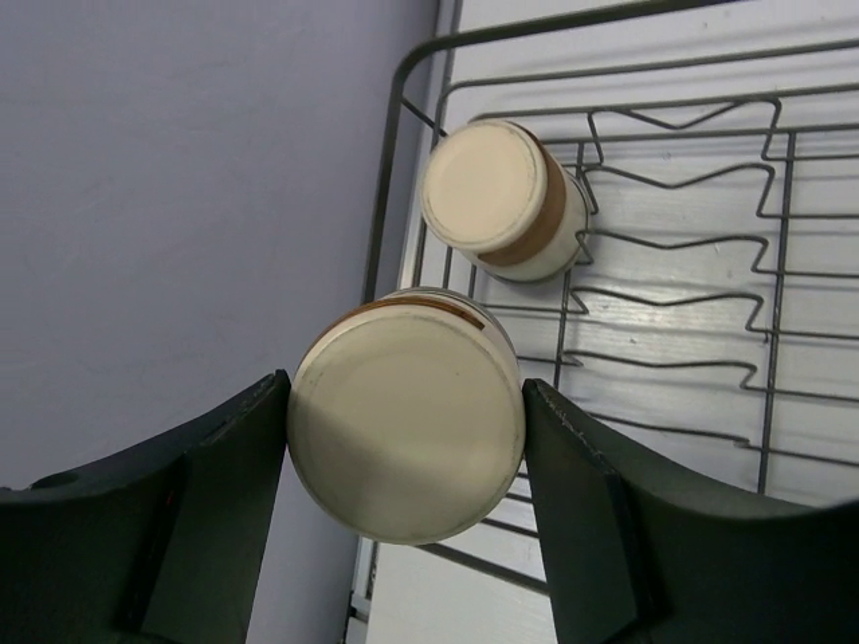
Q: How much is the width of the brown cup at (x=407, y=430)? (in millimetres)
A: 59
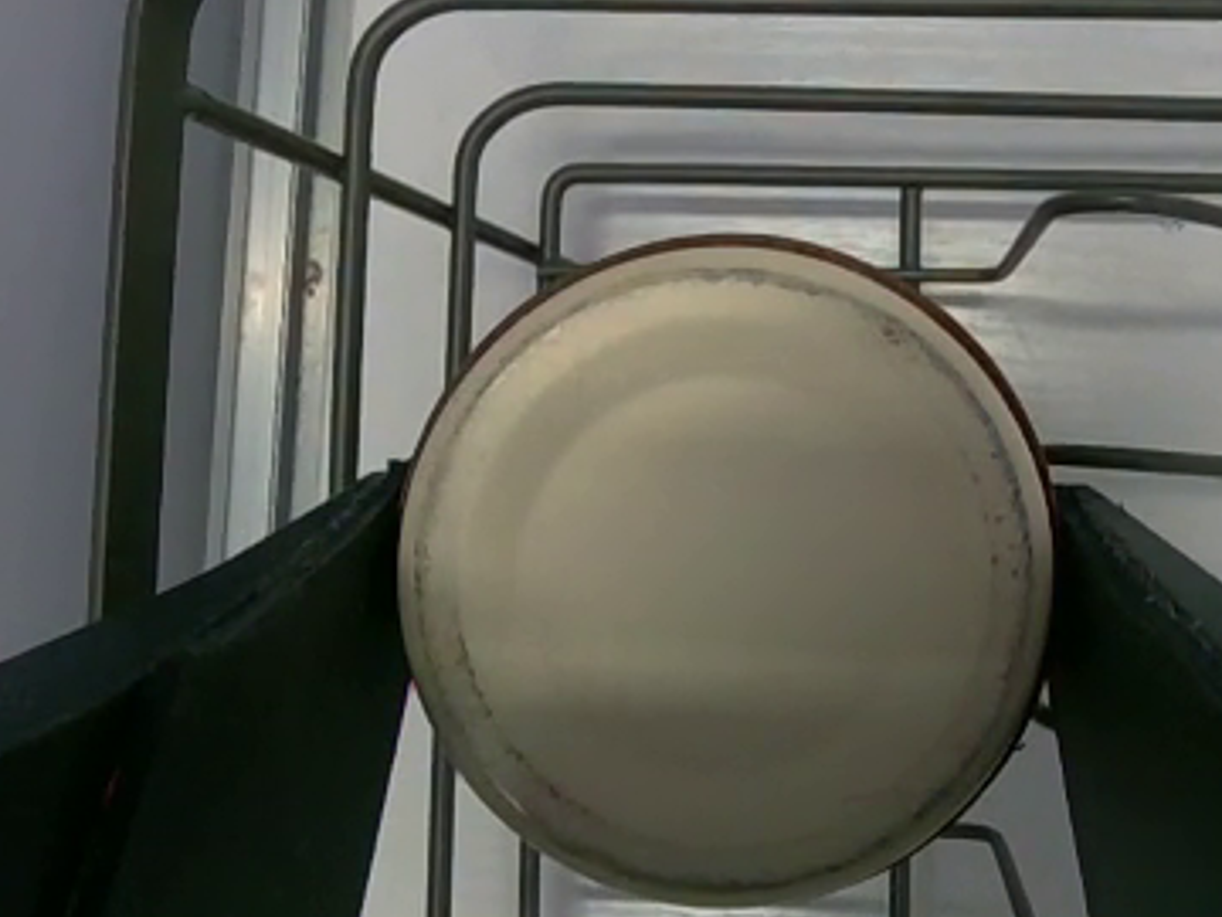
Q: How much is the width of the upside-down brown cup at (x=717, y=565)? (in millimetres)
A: 59
